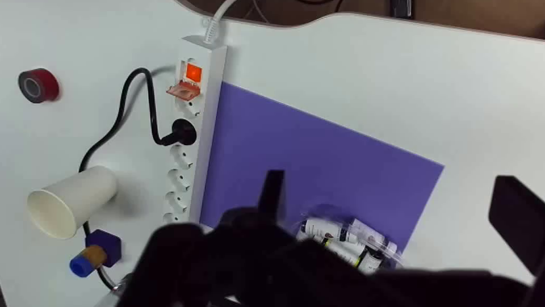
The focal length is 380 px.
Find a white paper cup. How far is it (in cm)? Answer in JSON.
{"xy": [66, 202], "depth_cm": 57.4}
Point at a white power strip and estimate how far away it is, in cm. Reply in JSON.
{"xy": [201, 61], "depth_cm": 48.6}
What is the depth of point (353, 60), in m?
0.477
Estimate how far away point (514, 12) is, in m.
1.067
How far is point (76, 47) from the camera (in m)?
0.578
